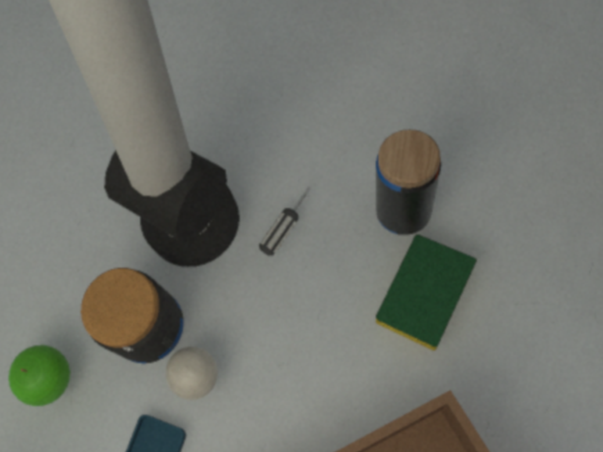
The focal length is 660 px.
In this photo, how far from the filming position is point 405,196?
0.662 metres

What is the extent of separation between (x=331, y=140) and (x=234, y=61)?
179 millimetres

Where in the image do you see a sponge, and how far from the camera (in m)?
(426,291), 0.722 m

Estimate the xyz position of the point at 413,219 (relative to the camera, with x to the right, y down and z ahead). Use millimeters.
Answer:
(117, -7, 724)

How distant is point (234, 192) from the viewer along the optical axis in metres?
0.814

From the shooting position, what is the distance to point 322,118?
2.745 feet

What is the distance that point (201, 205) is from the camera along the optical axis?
68.5cm

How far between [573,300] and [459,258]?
12.1 centimetres

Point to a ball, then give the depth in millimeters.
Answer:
(191,373), 685 millimeters

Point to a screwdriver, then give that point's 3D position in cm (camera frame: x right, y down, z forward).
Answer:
(280, 229), at (-2.5, 0.4, 76.7)

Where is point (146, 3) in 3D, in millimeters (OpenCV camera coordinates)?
(-115, -165, 478)

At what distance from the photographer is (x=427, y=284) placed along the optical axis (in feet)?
2.376

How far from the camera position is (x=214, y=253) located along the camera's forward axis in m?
0.765

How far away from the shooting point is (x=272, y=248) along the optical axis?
2.505 feet

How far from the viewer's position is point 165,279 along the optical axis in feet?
2.570
